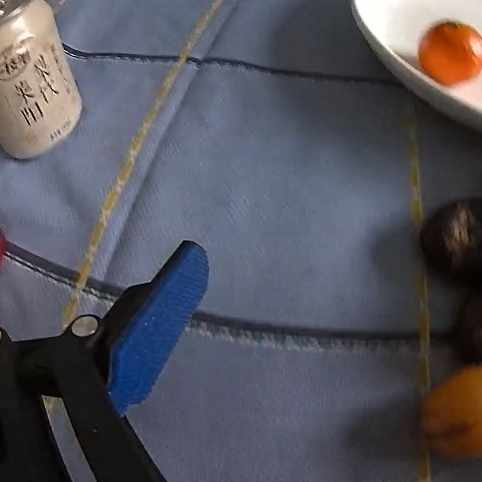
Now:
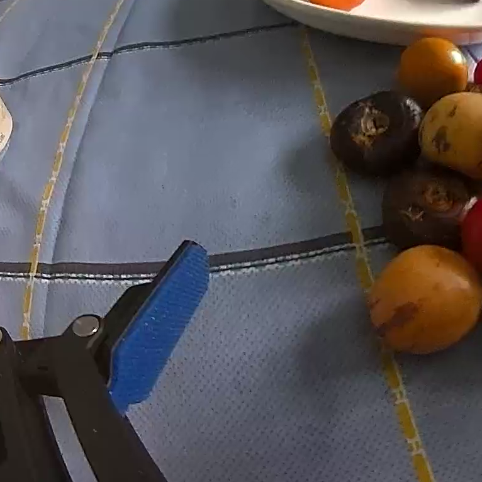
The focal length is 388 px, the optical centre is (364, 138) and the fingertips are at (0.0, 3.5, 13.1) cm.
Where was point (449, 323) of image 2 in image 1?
out of view
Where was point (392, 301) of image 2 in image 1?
[449, 418]
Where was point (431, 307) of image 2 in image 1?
out of view
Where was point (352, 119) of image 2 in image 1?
[447, 220]
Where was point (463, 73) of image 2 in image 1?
out of view
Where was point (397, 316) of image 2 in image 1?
[448, 430]
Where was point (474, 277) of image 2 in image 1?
out of view
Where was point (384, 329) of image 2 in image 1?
[432, 436]
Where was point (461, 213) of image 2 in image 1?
out of view
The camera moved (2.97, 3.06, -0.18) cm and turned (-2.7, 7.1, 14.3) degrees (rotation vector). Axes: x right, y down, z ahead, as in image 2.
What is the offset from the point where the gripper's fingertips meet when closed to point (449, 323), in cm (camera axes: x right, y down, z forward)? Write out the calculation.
Match in image 1: out of view, so can't triangulate
Depth ≈ 11.5 cm
Right of the camera ≈ 2.8 cm
Down from the camera ≈ 6.1 cm
From the fingertips = (right, down, depth) − fingertips = (2.8, 6.1, 11.5) − (0.0, 3.5, 13.1) = (2.8, 2.6, -1.6) cm
If I closed now, would that point be between the fingertips? no
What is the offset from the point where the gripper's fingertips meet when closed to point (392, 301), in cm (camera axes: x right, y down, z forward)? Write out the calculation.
Match in image 1: (449, 418)
Lens distortion: too large to triangulate
Depth ≈ 11.9 cm
Right of the camera ≈ 0.9 cm
Down from the camera ≈ 5.4 cm
From the fingertips = (right, down, depth) − fingertips = (0.9, 5.4, 11.9) − (0.0, 3.5, 13.1) = (0.9, 1.9, -1.2) cm
If I closed now, would that point be between the fingertips? maybe
